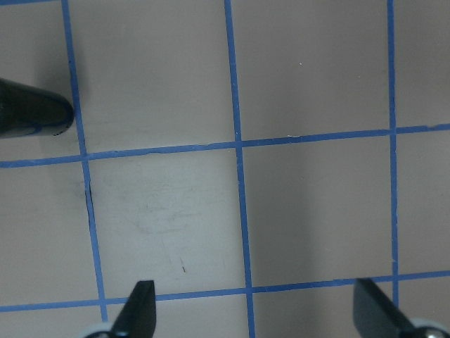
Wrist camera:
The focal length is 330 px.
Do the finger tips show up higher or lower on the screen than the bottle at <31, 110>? lower
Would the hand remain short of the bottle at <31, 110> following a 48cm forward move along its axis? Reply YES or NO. NO
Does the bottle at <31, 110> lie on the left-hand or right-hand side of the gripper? left
